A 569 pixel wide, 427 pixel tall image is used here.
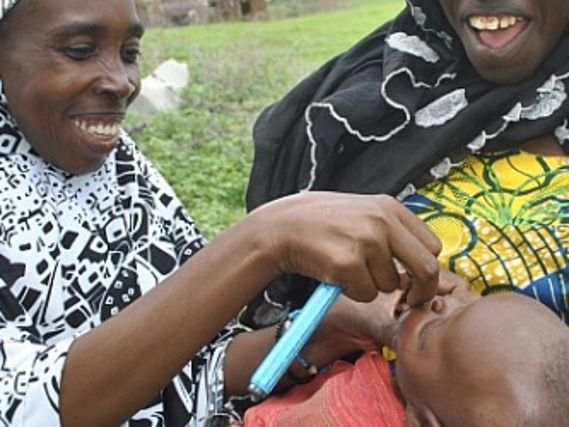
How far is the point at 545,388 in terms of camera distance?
1.45 metres

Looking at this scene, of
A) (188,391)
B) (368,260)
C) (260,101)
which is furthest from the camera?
(260,101)

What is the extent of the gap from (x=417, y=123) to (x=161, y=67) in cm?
953

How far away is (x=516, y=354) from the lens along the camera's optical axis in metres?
1.47

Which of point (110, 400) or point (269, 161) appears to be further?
point (269, 161)

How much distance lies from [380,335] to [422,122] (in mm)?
471

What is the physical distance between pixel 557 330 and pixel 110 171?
111 centimetres

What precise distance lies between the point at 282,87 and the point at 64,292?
32.3ft

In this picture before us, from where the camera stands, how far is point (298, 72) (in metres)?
12.5

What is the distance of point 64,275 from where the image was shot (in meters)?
1.87

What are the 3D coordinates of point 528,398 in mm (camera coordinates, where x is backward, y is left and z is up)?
(-1444, -393, -297)

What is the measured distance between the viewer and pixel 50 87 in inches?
72.8

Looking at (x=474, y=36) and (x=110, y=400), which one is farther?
(x=474, y=36)

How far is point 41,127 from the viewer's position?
6.19ft

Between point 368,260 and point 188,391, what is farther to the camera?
point 188,391

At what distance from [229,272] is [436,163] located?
0.61 m

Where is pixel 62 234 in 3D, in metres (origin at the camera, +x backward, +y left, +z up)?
(-1.91, 0.47, -0.04)

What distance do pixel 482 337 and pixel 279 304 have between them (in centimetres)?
69

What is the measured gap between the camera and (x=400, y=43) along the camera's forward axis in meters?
2.03

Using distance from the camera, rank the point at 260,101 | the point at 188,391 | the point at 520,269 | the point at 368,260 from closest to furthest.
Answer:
the point at 368,260 < the point at 520,269 < the point at 188,391 < the point at 260,101

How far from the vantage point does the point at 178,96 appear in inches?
398

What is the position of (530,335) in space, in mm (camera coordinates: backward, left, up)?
(-1482, -407, -202)

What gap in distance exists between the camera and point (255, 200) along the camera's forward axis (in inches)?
82.5
